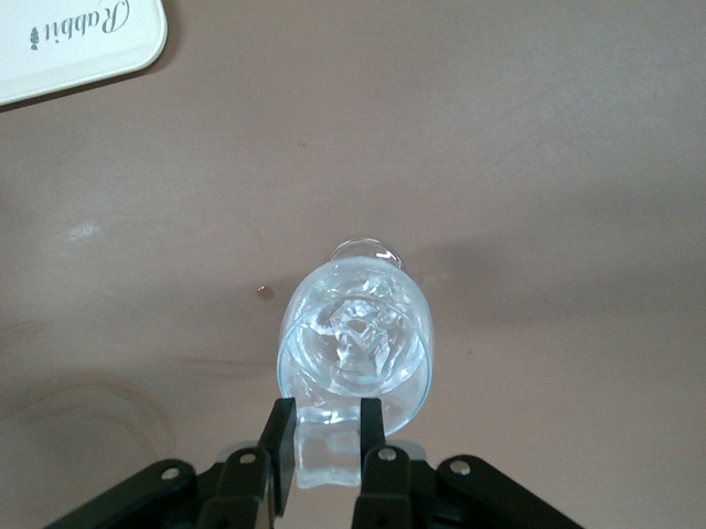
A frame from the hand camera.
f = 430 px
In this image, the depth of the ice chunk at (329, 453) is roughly 15.7 cm.
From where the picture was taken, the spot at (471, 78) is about 34.0 cm away.
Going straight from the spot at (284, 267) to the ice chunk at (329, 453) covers 23.1 cm.
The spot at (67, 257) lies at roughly 37.8 cm from the camera.
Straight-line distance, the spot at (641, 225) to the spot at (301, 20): 32.5 cm.
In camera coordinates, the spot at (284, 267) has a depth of 37.1 cm.
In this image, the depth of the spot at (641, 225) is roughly 35.2 cm.
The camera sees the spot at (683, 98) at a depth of 33.5 cm.
